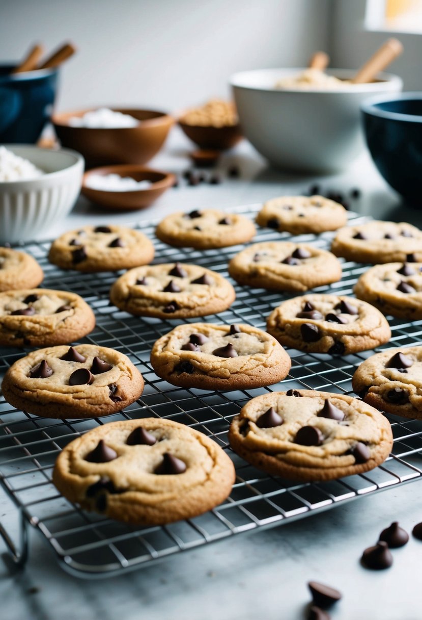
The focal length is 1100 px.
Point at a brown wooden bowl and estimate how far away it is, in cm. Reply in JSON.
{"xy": [115, 137], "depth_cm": 137.1}
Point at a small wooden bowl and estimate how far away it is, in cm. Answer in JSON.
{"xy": [133, 195], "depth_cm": 129.4}
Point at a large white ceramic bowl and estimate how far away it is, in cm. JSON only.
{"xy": [304, 118], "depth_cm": 139.5}
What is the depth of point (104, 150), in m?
1.383
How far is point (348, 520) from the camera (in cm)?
86.3
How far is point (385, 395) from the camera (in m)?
0.934
